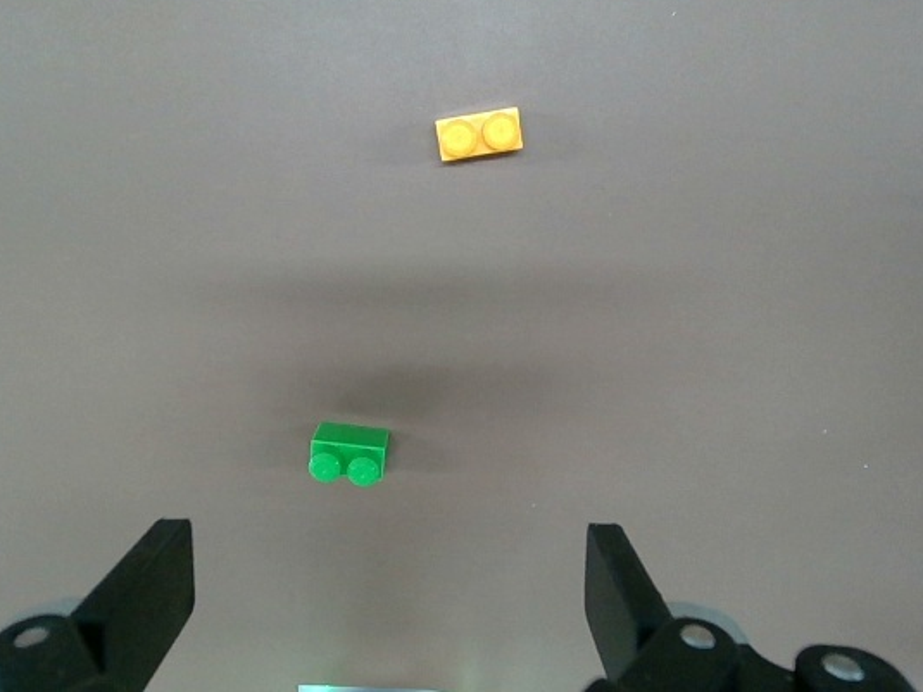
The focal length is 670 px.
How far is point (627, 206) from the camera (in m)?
0.534
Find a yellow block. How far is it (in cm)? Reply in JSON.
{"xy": [492, 132], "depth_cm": 50.6}
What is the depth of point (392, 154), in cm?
52.5
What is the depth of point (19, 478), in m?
0.588
